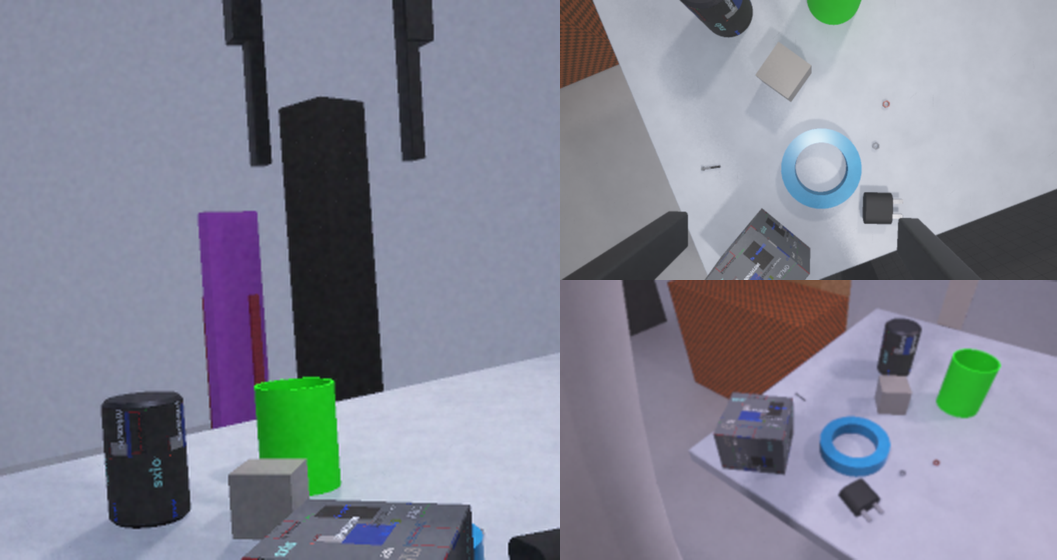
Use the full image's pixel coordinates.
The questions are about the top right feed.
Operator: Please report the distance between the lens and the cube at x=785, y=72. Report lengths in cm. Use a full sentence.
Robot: From the lens, the cube at x=785, y=72 is about 37.2 centimeters away.
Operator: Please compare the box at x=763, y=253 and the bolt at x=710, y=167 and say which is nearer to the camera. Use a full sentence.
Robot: In the depth comparison of the box at x=763, y=253 and the bolt at x=710, y=167, the closer one is the box.
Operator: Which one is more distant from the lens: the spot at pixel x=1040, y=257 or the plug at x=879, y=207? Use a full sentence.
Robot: Given the spot at pixel x=1040, y=257 and the plug at x=879, y=207, the farther one from the lens is the spot at pixel x=1040, y=257.
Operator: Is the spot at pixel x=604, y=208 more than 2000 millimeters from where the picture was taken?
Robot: no
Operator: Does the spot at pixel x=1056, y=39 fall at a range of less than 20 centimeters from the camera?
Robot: no
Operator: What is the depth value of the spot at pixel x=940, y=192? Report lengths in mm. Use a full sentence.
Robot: The distance from the camera to the spot at pixel x=940, y=192 is 429 millimeters.
